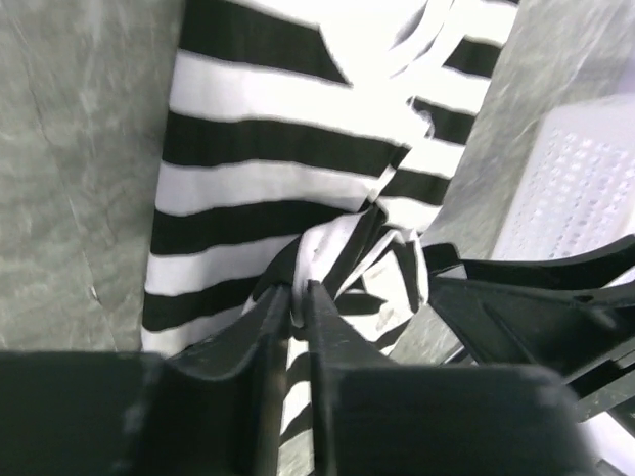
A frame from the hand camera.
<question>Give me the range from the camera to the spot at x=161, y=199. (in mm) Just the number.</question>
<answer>154</answer>
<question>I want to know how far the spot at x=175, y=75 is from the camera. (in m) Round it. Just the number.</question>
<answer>0.14</answer>
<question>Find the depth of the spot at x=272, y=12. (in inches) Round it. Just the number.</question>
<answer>6</answer>
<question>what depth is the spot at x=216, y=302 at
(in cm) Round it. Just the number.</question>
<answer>18</answer>
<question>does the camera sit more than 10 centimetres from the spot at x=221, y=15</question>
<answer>yep</answer>
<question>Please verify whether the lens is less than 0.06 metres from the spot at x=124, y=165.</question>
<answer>nope</answer>
